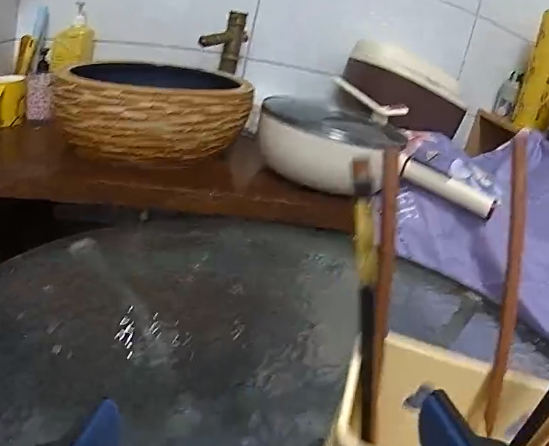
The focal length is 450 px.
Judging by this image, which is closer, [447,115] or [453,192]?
[453,192]

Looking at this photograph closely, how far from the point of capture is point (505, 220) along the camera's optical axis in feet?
2.48

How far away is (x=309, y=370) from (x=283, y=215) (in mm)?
382

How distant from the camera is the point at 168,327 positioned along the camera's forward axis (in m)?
0.41

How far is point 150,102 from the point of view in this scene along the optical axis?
0.67 metres

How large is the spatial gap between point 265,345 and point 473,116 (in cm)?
113.7

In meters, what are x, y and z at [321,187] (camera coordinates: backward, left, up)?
(-0.793, -0.083, 0.064)

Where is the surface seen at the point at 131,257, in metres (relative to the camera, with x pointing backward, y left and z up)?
(-0.505, 0.168, -0.039)

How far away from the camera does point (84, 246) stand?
0.51 m

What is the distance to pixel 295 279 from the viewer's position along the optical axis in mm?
536

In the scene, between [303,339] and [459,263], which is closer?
[303,339]

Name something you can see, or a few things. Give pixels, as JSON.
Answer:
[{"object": "glass bench", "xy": [141, 338]}]

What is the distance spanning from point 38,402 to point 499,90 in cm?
138.7

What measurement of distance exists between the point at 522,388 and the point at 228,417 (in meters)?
0.23

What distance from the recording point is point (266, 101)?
83.0cm

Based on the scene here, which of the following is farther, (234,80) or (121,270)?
(234,80)

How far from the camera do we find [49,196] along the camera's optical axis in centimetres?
66.3

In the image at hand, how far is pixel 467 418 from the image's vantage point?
0.20 m
